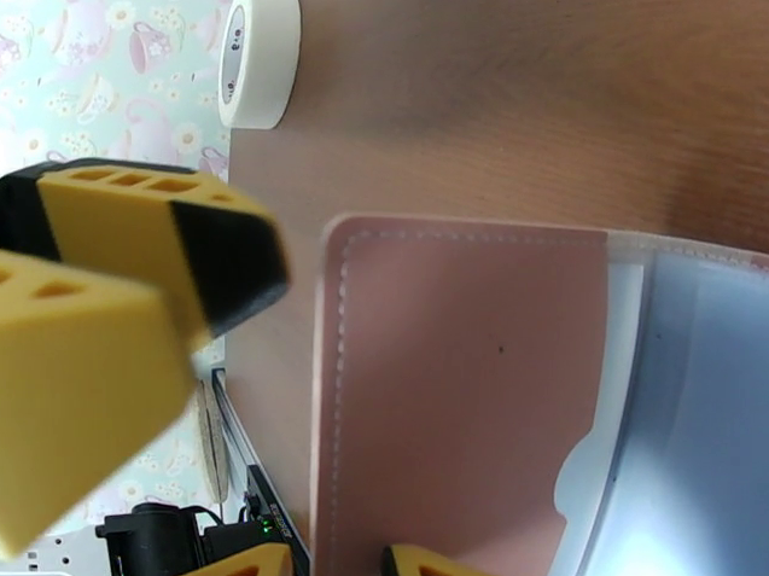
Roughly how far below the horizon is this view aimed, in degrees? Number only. 29
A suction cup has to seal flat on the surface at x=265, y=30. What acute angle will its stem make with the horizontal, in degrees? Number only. 9
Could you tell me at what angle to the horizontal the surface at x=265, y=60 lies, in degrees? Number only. 82
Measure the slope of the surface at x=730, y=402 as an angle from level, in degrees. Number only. 1
